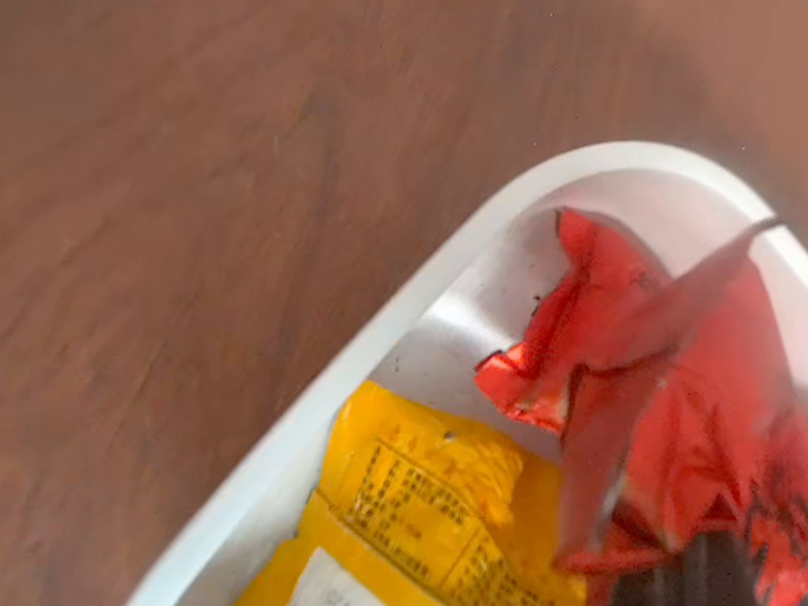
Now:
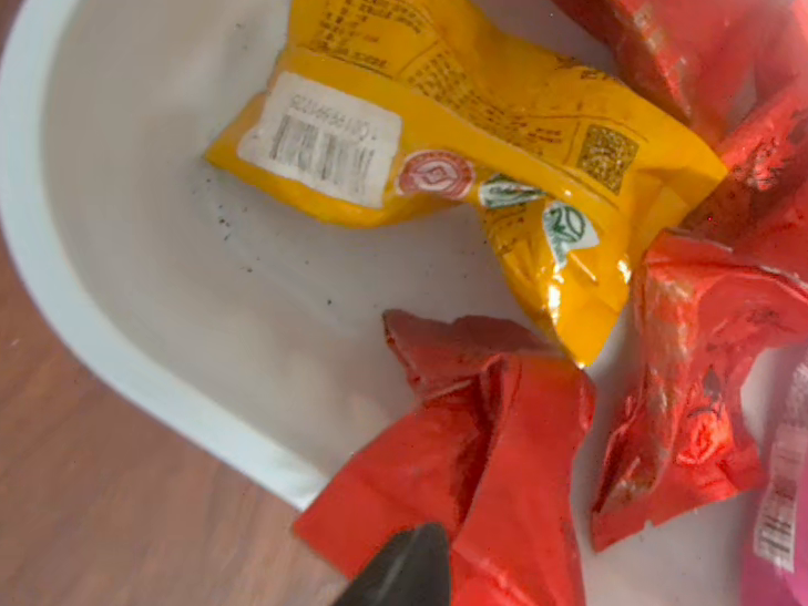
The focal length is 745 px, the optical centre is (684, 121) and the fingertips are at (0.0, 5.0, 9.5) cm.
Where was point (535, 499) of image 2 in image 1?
out of view
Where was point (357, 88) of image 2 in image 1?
[397, 600]
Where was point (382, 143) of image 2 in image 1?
out of view
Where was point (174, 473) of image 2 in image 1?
out of view
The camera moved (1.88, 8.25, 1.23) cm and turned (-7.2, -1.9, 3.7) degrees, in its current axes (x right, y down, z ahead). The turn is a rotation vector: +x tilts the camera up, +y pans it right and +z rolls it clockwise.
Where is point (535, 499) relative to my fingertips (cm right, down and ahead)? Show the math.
Same point in image 1: out of view, so can't triangulate
Depth by eye: about 12.5 cm
Right of the camera: about -2.5 cm
Down from the camera: about 5.9 cm
Offset = (right, down, depth) - fingertips = (-2.5, 5.9, 12.5) - (0.0, 5.0, 9.5) = (-2.5, 0.9, 3.0) cm
Between the fingers? no
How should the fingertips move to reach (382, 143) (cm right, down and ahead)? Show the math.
Same point in image 1: out of view, so can't triangulate
Depth by eye: about 14.9 cm
Right of the camera = (x - centre x) * depth / focal length = (382 - 684) * 14.9 / 745 = -6.0 cm
Down from the camera = (y - centre y) * depth / focal length = (143 - 121) * 14.9 / 745 = 0.4 cm
Offset = (right, down, depth) - fingertips = (-6.0, 0.4, 14.9) - (0.0, 5.0, 9.5) = (-6.0, -4.6, 5.4) cm
Between the fingers? no
